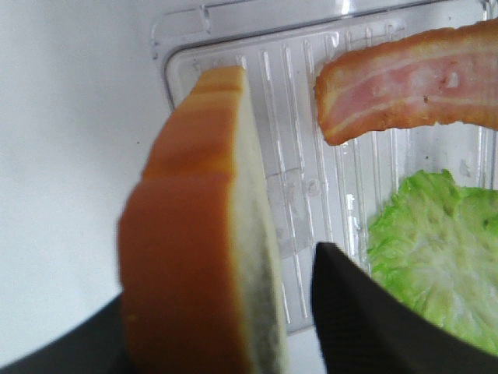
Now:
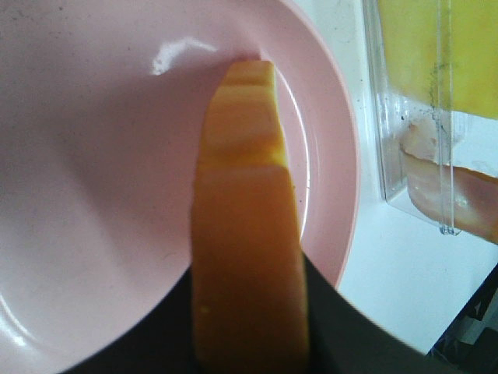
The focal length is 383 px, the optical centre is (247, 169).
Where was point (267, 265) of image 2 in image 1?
moved
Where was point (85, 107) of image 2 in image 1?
out of view
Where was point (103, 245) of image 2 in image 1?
out of view
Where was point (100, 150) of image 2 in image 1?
out of view
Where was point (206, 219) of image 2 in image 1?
moved
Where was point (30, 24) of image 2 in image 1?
out of view
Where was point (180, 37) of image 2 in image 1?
out of view
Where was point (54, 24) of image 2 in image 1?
out of view
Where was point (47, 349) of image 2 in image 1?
out of view
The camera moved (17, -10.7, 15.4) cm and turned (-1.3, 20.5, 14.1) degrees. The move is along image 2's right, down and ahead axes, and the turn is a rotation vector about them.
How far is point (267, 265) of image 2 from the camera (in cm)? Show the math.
Match in image 1: it moved, so can't triangulate
Depth ≈ 6.4 cm
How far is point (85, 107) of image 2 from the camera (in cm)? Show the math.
Match in image 1: out of view, so can't triangulate
Depth ≈ 13.9 cm
